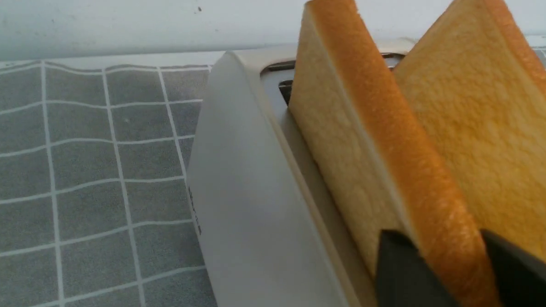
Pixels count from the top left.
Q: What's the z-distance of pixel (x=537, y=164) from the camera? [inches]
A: 6 inches.
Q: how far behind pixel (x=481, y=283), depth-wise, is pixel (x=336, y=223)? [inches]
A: 2 inches.
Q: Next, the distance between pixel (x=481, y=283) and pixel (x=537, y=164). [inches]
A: 3 inches.
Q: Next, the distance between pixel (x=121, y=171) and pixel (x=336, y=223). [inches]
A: 8 inches.
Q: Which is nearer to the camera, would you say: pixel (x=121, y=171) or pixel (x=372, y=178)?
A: Pixel (x=372, y=178).
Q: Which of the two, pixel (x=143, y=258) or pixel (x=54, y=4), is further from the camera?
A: Pixel (x=54, y=4).
